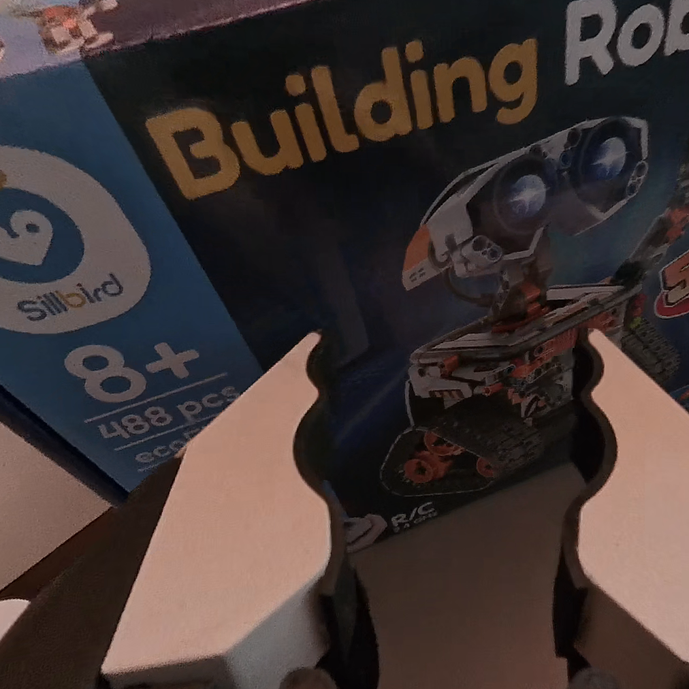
- the large dark blue toy box near <510, 174> observed depth: 14 cm
- viewer distance to the point at <308, 406>: 11 cm
- the point at <501, 678> depth value: 20 cm
- proximity winner the point at <503, 528> vs the point at <237, 338>: The point at <237, 338>
